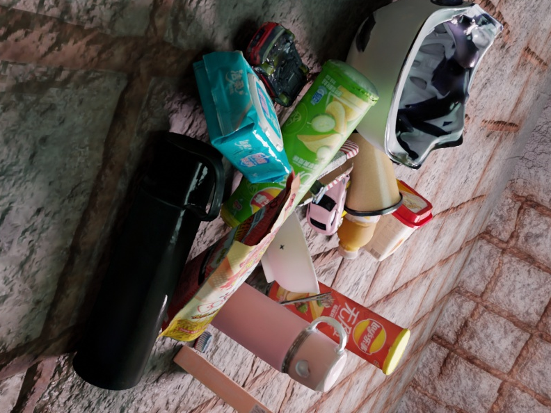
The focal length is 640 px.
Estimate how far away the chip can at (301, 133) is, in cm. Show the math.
Edges: (353, 68), (233, 227)
Real size across the view ≈ 22.3 cm
Size in the image = √((353 − 233)² + (227 − 68)²) = 199 px
Distance = focal length × real size ÷ size in the image = 640 × 22.3 ÷ 199 = 71.7 cm
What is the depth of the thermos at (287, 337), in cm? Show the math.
Edges: (228, 299), (343, 368)
Real size across the view ≈ 16.0 cm
Size in the image = √((343 − 228)² + (368 − 299)²) = 134 px
Distance = focal length × real size ÷ size in the image = 640 × 16.0 ÷ 134 = 76.4 cm
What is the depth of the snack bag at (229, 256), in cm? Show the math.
Edges: (295, 173), (162, 336)
Real size across the view ≈ 21.0 cm
Size in the image = √((295 − 162)² + (336 − 173)²) = 210 px
Distance = focal length × real size ÷ size in the image = 640 × 21.0 ÷ 210 = 64.0 cm
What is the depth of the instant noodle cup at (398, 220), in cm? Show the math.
Edges: (415, 190), (379, 261)
Real size across the view ≈ 14.9 cm
Size in the image = √((415 − 379)² + (261 − 190)²) = 80 px
Distance = focal length × real size ÷ size in the image = 640 × 14.9 ÷ 80 = 119.2 cm
